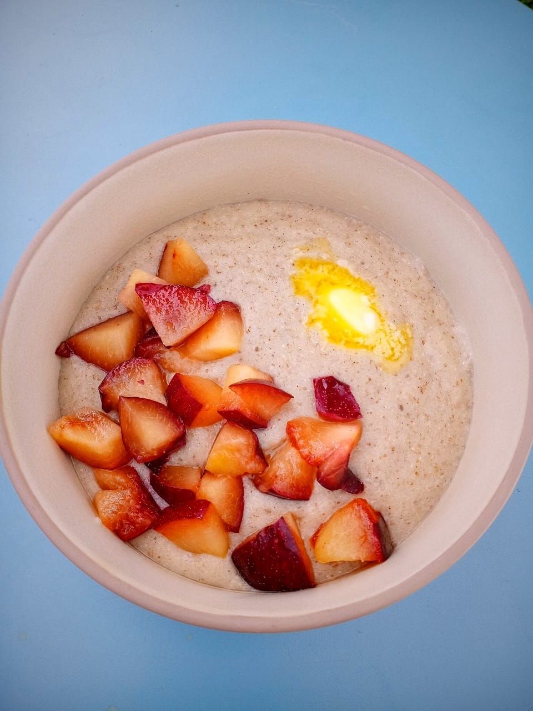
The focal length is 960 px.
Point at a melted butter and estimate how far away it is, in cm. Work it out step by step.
Pixel: (350, 312)
Endpoints: (294, 262), (406, 362)
Span in pixels = √((406 - 294)² + (362 - 262)²) = 150 px
Actual span ≈ 4.4 cm
Distance from the camera = focal length × actual span / span in pixels = 960 × 4.4 / 150 = 28.2 cm
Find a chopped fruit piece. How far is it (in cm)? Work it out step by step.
Pixel: (105, 341)
Endpoints: (58, 355), (144, 329)
Span in pixels = √((144 - 58)² + (355 - 329)²) = 90 px
Actual span ≈ 2.6 cm
Distance from the camera = focal length × actual span / span in pixels = 960 × 2.6 / 90 = 27.7 cm
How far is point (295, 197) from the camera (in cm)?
28.7
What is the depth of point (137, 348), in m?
0.28
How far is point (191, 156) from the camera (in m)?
0.27
